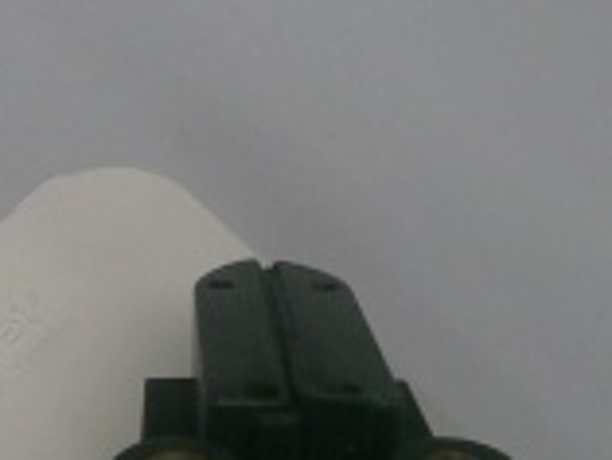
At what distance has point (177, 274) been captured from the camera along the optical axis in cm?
11.7

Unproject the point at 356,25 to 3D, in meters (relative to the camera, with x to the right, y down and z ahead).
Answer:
(0.010, -0.042, 0.182)

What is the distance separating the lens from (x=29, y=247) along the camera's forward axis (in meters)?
0.114

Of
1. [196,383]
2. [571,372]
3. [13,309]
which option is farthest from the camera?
[571,372]

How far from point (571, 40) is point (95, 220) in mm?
116

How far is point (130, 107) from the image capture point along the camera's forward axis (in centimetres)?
16.4

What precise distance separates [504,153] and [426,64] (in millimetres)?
24

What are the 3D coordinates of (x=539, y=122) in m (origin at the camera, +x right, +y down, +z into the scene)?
(0.045, -0.021, 0.179)

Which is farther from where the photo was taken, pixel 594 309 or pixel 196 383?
pixel 594 309

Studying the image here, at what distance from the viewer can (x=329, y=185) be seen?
16.4 cm

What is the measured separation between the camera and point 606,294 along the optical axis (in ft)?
0.539

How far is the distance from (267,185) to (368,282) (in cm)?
2.6

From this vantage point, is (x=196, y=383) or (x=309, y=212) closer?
(x=196, y=383)

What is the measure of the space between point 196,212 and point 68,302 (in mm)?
23

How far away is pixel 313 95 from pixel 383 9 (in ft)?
0.089

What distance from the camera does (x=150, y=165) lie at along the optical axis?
0.159 meters

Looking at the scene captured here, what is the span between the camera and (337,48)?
17.8cm

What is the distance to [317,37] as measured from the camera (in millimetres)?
179

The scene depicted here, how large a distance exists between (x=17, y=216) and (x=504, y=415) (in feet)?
0.291

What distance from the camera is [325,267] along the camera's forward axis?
0.513 ft

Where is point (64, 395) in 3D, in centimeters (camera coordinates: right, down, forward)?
(-3.2, 2.2, 10.6)

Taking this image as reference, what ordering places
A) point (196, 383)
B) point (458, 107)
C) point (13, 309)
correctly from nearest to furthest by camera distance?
point (196, 383), point (13, 309), point (458, 107)

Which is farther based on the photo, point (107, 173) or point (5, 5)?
point (5, 5)
